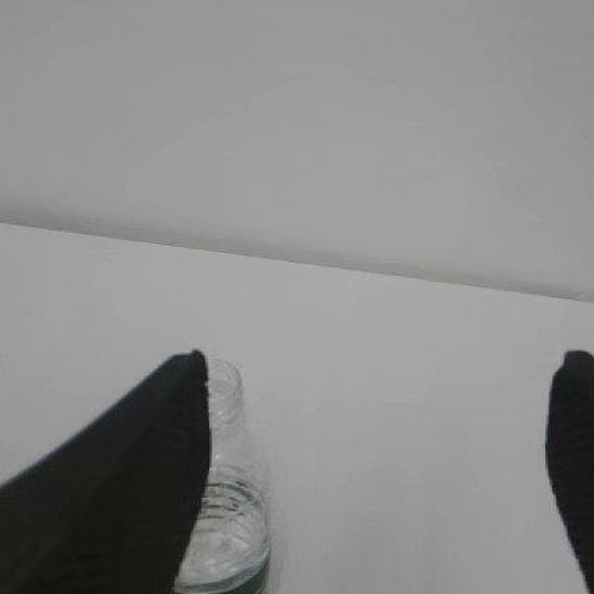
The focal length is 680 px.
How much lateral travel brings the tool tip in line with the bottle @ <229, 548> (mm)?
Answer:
61 mm left
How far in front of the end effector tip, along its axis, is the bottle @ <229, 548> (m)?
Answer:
about 0.115 m
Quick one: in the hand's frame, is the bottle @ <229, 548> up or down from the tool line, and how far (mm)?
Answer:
171 mm down
